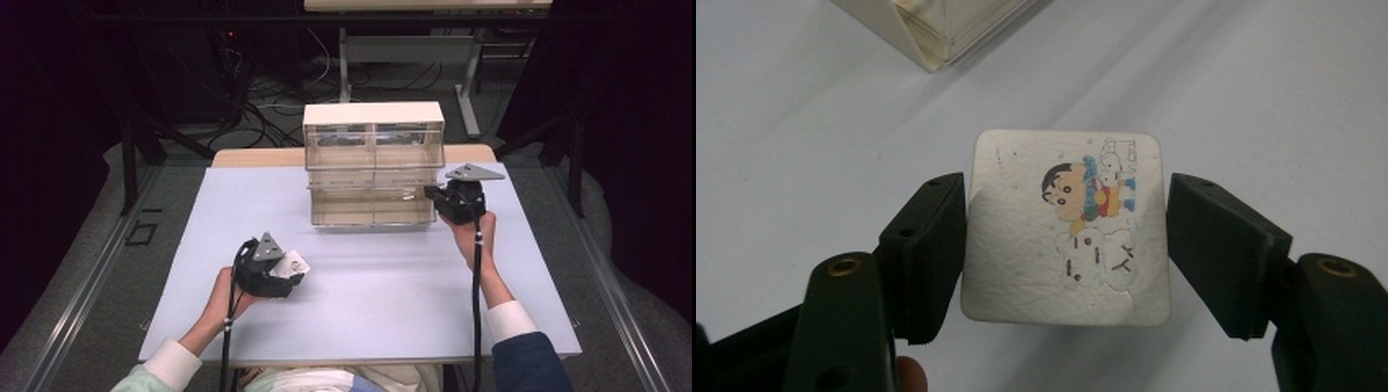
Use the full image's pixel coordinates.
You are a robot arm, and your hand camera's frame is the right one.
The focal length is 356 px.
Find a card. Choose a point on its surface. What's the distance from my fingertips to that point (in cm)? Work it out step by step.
Where the fingertips would meet: at (1072, 219), depth ≈ 11.4 cm
Card: at (1067, 222), depth ≈ 9.0 cm
Forward = object depth - fingertip depth = 9.0 - 11.4 = -2.4 cm
Right of the fingertips ≈ -0.3 cm
Down from the fingertips ≈ -0.1 cm
Distance = √(forward² + right² + down²) = √((-2.4)² + (-0.3)² + (-0.1)²) = 2.4 cm
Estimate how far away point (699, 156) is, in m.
0.191
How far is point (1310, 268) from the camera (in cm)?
6.4
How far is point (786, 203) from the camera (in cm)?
17.5
